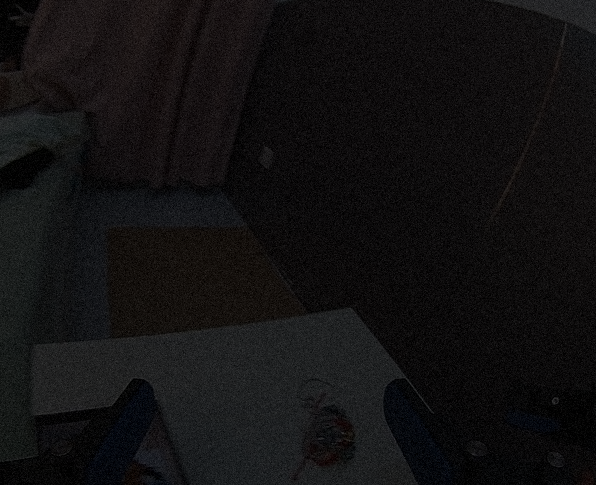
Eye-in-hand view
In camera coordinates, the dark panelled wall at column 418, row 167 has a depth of 784 millimetres.
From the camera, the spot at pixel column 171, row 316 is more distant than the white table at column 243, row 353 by 576 millimetres.
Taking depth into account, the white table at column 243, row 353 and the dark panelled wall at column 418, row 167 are 671 millimetres apart.
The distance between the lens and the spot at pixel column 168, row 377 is 280 millimetres.
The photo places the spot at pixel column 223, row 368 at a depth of 315 millimetres.
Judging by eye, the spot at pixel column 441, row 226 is 730 millimetres from the camera.
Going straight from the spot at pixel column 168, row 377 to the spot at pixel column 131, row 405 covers 229 millimetres.
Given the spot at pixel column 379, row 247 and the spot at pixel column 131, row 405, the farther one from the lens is the spot at pixel column 379, row 247.
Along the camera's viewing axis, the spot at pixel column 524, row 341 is 525 millimetres out.
